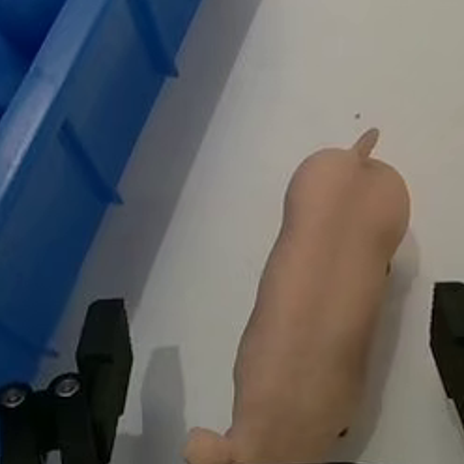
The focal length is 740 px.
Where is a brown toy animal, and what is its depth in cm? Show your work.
Location: (347, 206)
Edge pixels: (259, 290), (370, 334)
Span in the image = sqrt((370 - 259)**2 + (334 - 290)**2) = 119 px
Physical span ~ 2.6 cm
Depth = focal length * physical span / span in the image = 740 * 2.6 / 119 = 16.2 cm
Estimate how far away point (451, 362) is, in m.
0.159
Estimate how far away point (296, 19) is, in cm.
25.1
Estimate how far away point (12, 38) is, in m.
0.213
